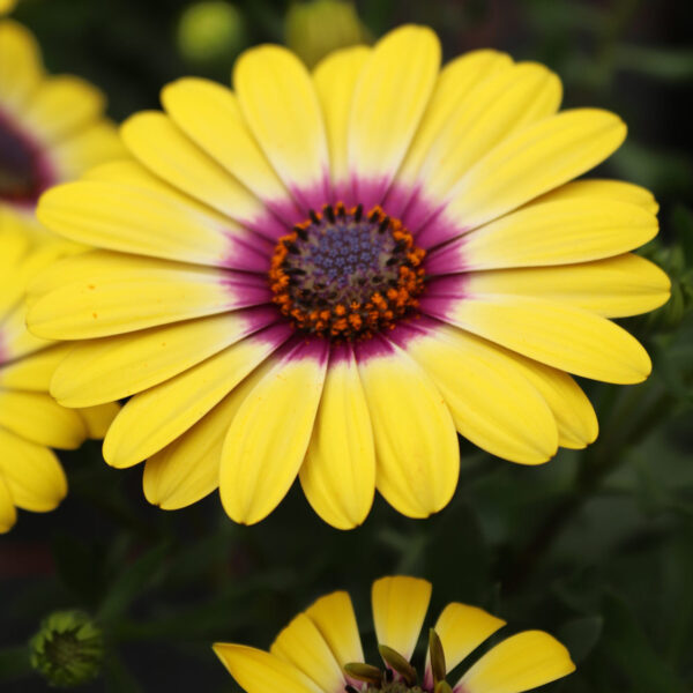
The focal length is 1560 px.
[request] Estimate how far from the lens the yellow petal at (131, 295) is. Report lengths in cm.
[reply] Roughly 15.0 cm from the viewpoint.
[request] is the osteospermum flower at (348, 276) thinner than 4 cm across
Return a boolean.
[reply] false
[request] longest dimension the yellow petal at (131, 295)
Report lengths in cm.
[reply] Estimated 2.3 cm.
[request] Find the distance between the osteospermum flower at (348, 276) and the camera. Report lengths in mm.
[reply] Around 160 mm.
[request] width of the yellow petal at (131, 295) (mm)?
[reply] It measures about 7 mm.
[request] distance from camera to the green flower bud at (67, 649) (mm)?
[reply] I'd estimate 151 mm.
